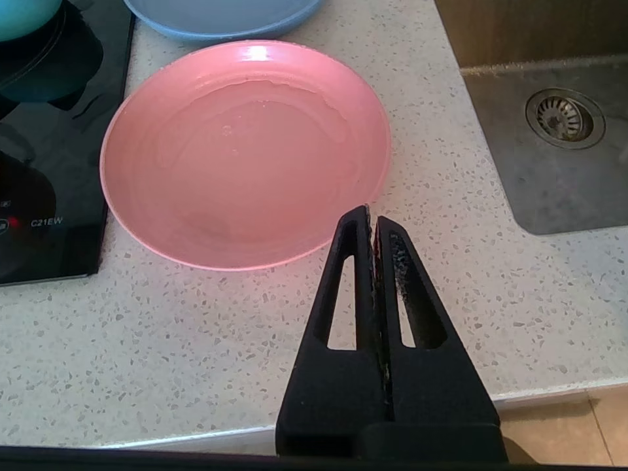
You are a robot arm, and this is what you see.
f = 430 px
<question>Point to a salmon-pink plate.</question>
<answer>(244, 171)</answer>
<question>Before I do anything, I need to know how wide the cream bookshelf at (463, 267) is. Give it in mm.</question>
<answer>not visible</answer>
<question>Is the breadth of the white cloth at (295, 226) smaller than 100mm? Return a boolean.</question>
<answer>not in frame</answer>
